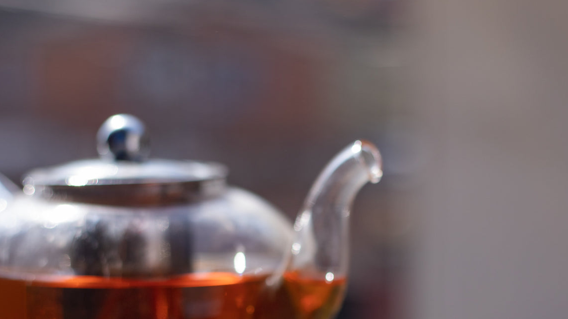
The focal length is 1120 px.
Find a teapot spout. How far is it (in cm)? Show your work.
Pixel: (332, 213)
Edges: (305, 274), (363, 140)
Apparent size = √((363 - 305)² + (274 - 140)²) = 146 px
Physical size ≈ 5.8 cm
Depth = focal length × physical size / apparent size = 1120 × 5.8 / 146 = 44.5 cm
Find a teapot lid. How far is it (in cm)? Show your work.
Pixel: (127, 173)
Edges: (25, 176), (225, 174)
Apparent size = √((225 - 25)² + (176 - 174)²) = 200 px
Physical size ≈ 8.3 cm
Depth = focal length × physical size / apparent size = 1120 × 8.3 / 200 = 46.5 cm
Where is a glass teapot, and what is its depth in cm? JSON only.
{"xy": [132, 277], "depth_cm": 43.1}
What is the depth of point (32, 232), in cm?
45.6
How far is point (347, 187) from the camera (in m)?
0.44
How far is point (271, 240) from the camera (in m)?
0.47
